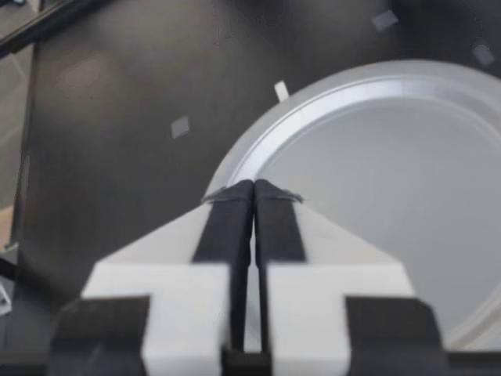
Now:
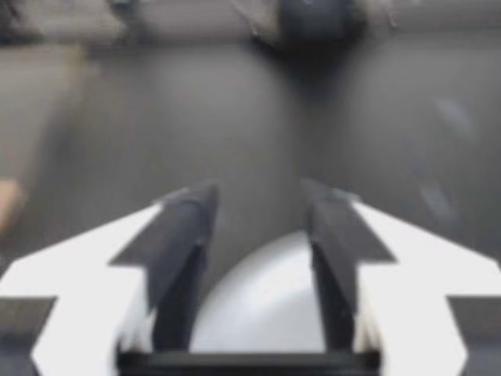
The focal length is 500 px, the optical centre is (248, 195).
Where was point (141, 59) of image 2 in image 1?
[89, 31]
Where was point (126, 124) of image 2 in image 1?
[92, 91]
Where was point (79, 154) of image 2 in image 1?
[60, 134]
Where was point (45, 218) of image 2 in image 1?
[48, 197]
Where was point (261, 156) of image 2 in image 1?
[217, 60]
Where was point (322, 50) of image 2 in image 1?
out of view
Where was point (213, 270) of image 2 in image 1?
[200, 174]
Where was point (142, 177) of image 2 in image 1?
[118, 127]
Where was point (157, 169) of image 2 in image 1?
[129, 114]
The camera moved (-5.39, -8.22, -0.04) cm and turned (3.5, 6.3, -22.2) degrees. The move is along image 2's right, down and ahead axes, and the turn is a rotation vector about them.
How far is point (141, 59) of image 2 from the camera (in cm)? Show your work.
Match in image 1: (89, 31)
Lens distortion: small
Without the rotation = (89, 31) rotated by (-3.5, -6.3, 22.2) degrees = (102, 0)
Parallax in y = 0 - 59 = -59 px
Pixels from centre = 0 - 195 = -195 px
Depth = (focal length · move down - pixels from centre · move ahead) / parallax = (500 · (-8.22) - (-195) · (-0.04)) / (-59) = (-4110 - 7.8) / (-59) = -4117.8 / (-59) = 69.8 cm
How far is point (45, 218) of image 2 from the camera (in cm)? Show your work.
Match in image 1: (48, 197)
Lens distortion: small
Without the rotation = (48, 197) rotated by (-3.5, -6.3, 22.2) degrees = (-8, 137)
Parallax in y = 137 - 218 = -81 px
Pixels from centre = 137 - 195 = -58 px
Depth = (focal length · move down - pixels from centre · move ahead) / parallax = (500 · (-8.22) - (-58) · (-0.04)) / (-81) = (-4110 - 2.32) / (-81) = -4112.32 / (-81) = 50.8 cm
